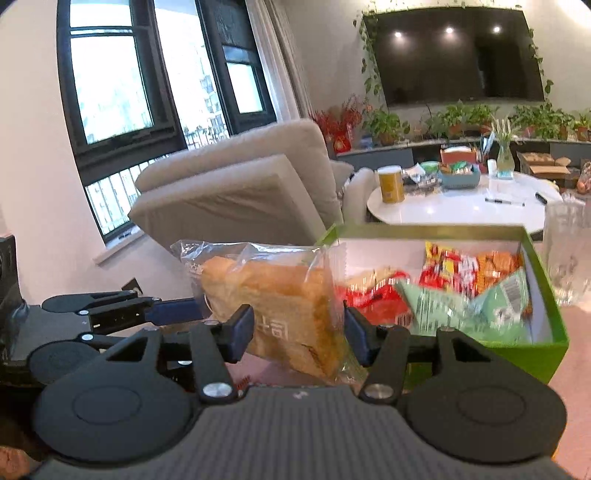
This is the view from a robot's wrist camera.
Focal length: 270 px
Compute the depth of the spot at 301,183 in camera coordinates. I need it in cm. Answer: It's about 59.7 cm away.
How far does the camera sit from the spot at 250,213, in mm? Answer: Roughly 605 mm from the viewpoint.
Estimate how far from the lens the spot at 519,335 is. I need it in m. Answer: Roughly 0.151 m from the viewpoint.
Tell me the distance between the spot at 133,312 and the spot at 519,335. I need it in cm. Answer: That's roughly 29.1 cm.
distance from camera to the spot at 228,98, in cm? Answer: The depth is 178.1 cm.
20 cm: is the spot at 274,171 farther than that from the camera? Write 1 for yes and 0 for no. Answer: 1
